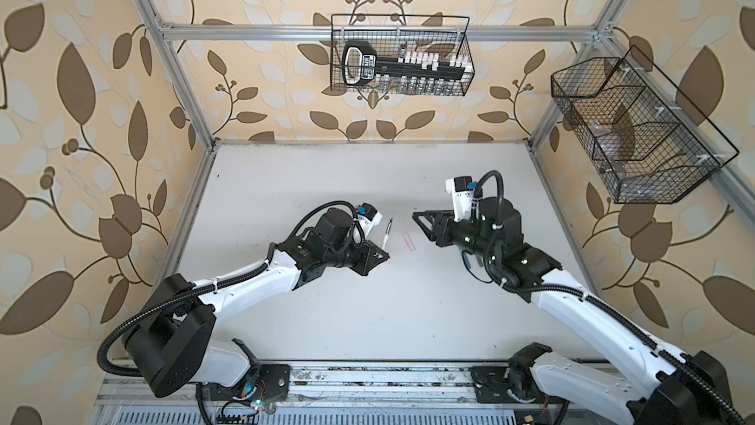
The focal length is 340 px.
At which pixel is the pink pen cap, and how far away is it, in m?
(409, 241), 0.969 m
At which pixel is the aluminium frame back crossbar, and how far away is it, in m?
(163, 31), 0.923 m
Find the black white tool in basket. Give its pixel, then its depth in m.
(361, 63), 0.847 m
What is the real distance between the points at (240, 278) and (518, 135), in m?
1.109
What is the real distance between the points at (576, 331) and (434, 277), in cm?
40.8
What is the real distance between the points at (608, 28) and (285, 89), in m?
0.911
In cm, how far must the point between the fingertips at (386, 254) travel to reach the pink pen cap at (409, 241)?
17.9
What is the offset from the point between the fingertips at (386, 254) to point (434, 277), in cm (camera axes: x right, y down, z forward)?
13.5, 7.8, 8.5
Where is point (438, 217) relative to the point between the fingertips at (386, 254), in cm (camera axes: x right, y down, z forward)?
9.4, -10.1, -11.4
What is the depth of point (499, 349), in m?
0.803
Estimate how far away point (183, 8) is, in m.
0.902
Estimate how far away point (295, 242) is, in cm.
65.6
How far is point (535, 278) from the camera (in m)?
0.543
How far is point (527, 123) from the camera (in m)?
1.196
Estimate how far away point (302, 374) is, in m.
0.766
